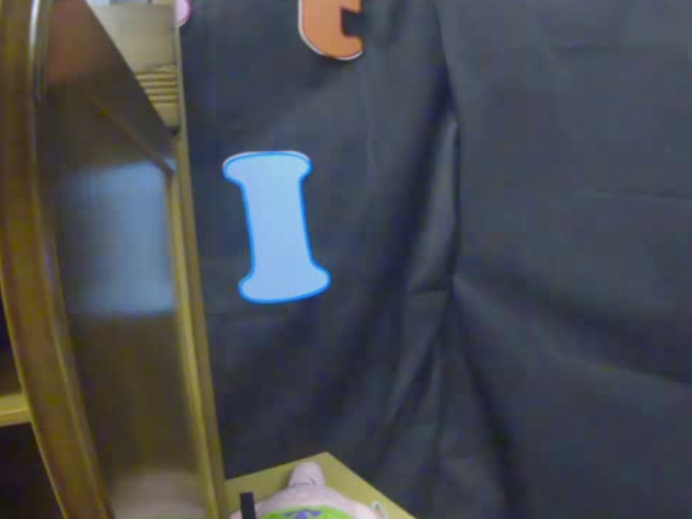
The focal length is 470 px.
what is distance of the small plush toy located at (322,515) to the camera
Round it. Write numbers in words.
Answer:
Fifty centimetres.
For point (249,240) and point (357,423), whose distance to the camera is larger?
Answer:
Point (357,423).
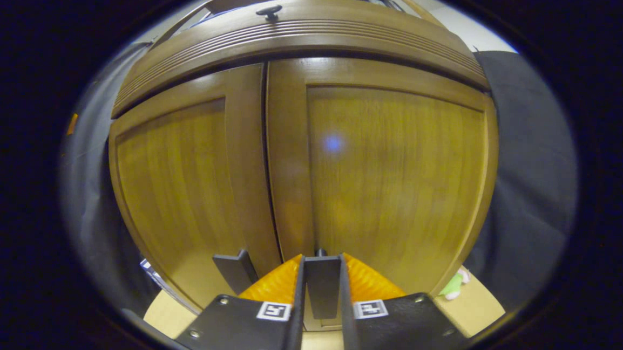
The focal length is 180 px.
what is distance of point (423,76) to the camera
Round it. Write numbers in words.
Answer:
Twelve centimetres.
For point (454,205) and point (371,288), whose distance to the camera is larger?
Answer:
Point (454,205).
